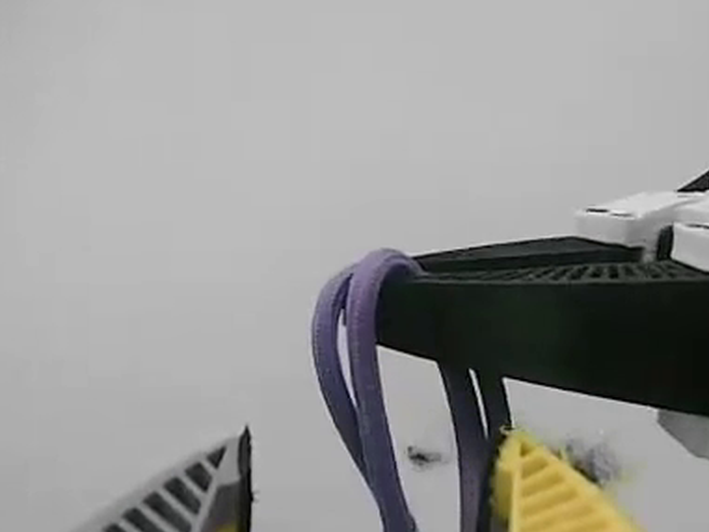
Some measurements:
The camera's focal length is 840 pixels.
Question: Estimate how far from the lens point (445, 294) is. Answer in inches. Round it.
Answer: 7 in

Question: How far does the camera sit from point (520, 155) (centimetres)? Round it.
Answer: 56 cm

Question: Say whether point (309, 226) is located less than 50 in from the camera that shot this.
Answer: Yes

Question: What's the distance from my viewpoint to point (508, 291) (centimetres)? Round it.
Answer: 16 cm

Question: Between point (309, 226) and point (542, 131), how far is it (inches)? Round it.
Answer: 7 in

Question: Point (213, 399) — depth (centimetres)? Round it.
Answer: 62 cm

